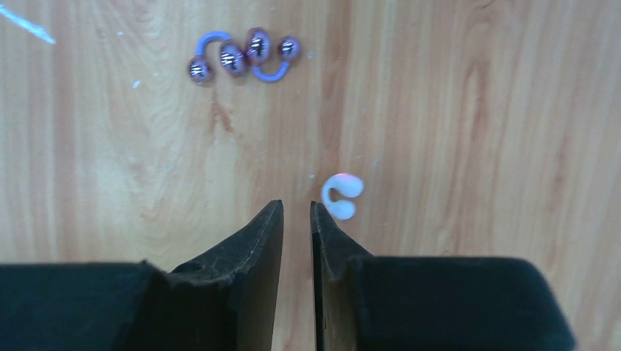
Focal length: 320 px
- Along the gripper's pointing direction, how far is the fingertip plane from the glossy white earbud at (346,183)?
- approximately 1.5 in
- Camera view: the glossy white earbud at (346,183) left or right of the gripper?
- right
